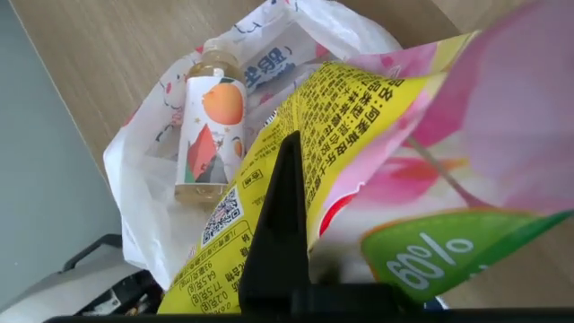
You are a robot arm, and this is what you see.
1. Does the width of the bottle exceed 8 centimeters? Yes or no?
no
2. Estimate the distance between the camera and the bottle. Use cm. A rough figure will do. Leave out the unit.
27
